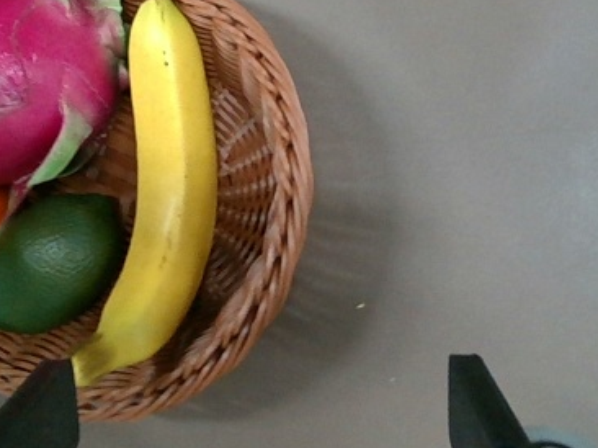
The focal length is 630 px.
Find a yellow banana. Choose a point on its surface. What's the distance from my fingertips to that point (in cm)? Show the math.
Where the fingertips would meet: at (262, 370), depth ~ 16.4 cm
Yellow banana: at (154, 293), depth ~ 31.4 cm
Ahead = object depth - fingertip depth = 31.4 - 16.4 = 15.0 cm
Right of the fingertips ~ -6.4 cm
Down from the fingertips ~ 1.7 cm
Total distance = sqrt(ahead**2 + right**2 + down**2) = sqrt(15.0**2 + (-6.4)**2 + 1.7**2) = 16.4 cm
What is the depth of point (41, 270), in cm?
32.4
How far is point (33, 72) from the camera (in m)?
0.310
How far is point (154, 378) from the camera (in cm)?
30.8
